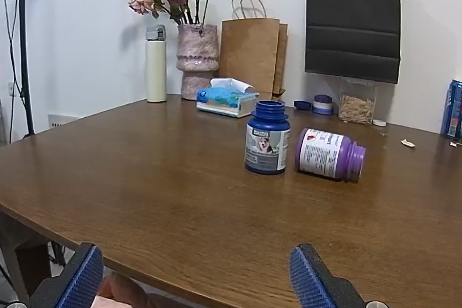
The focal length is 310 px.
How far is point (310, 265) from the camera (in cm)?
9.8
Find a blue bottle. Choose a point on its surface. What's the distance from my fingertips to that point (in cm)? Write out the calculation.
Where the fingertips would meet: at (198, 248), depth ≈ 12.9 cm
Blue bottle: at (267, 127), depth ≈ 42.8 cm
Ahead = object depth - fingertip depth = 42.8 - 12.9 = 29.9 cm
Right of the fingertips ≈ 9.8 cm
Down from the fingertips ≈ -8.4 cm
Straight-line distance = sqrt(ahead^2 + right^2 + down^2) = sqrt(29.9^2 + 9.8^2 + (-8.4)^2) = 32.6 cm
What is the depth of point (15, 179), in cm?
42.3
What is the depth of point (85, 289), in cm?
9.4
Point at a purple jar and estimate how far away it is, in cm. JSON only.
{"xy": [322, 153], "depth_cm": 42.9}
